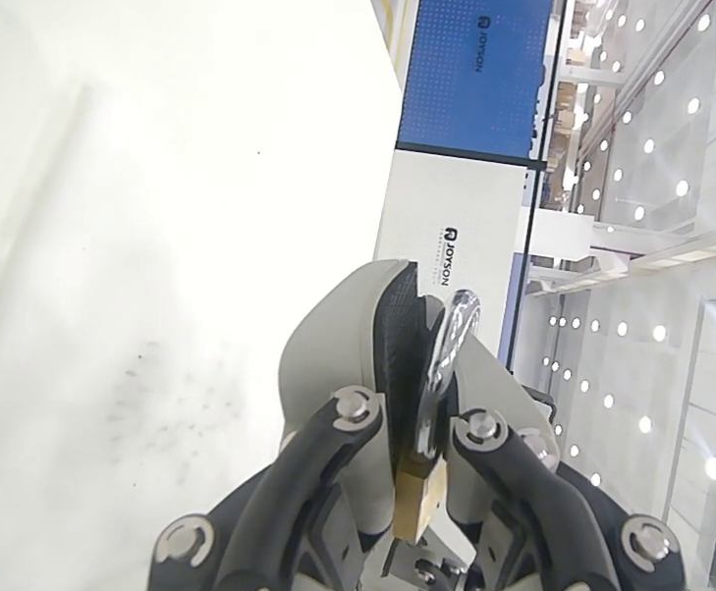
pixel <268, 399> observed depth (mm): 418
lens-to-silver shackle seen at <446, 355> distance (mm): 113
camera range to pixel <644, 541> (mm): 67
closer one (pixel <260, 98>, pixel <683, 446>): pixel <260, 98>
